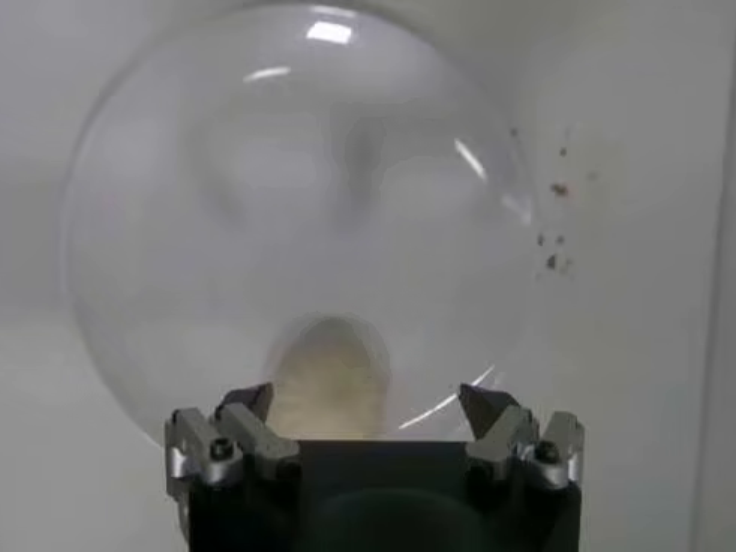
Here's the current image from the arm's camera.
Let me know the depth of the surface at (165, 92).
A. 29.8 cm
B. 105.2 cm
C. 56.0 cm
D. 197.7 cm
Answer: A. 29.8 cm
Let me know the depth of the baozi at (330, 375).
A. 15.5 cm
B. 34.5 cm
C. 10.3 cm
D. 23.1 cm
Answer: B. 34.5 cm
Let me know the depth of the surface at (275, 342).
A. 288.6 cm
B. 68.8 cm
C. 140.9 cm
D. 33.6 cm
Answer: D. 33.6 cm
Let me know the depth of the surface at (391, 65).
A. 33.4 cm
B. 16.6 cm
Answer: A. 33.4 cm
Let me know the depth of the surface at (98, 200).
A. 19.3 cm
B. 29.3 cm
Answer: B. 29.3 cm
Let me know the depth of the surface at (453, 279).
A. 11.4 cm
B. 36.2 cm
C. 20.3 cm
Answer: B. 36.2 cm
